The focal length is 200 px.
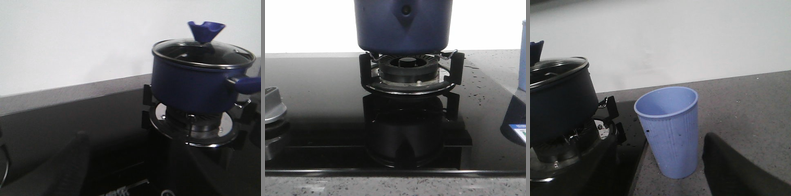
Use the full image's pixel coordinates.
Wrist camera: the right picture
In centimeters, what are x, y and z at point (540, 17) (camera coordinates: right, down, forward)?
(-34.7, -21.8, 57.4)

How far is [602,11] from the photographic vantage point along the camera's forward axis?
0.550 metres

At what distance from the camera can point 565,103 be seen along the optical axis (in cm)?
28.2

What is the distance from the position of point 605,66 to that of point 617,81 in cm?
5.9

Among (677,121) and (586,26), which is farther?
(586,26)

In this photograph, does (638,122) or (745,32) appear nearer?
(638,122)

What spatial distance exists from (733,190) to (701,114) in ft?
1.120

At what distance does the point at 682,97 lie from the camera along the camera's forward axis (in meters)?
0.285

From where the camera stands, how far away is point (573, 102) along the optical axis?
0.292 metres

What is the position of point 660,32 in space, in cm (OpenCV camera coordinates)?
(-0.5, -17.0, 55.5)

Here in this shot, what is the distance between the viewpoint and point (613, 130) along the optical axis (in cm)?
39.5

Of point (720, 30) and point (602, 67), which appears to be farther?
point (602, 67)

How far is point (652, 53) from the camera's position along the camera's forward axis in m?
0.582

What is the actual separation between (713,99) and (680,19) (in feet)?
0.772

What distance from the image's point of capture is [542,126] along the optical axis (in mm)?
272

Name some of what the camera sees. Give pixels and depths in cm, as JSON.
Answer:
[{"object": "pale blue ribbed cup", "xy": [670, 131], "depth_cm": 22.8}]

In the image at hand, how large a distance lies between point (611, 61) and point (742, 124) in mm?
417

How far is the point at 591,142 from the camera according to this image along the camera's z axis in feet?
1.180
